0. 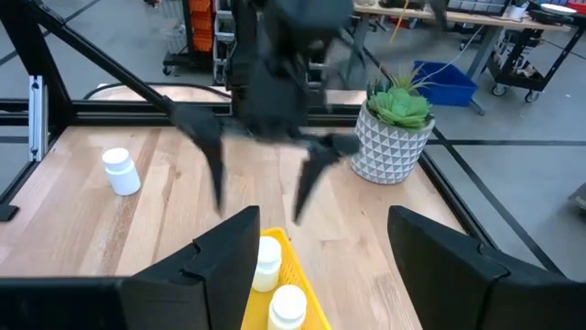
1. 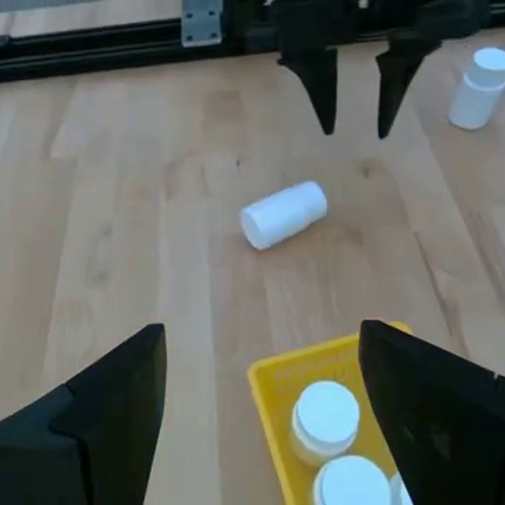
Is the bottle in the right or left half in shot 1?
Right
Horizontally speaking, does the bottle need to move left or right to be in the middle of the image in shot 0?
Right
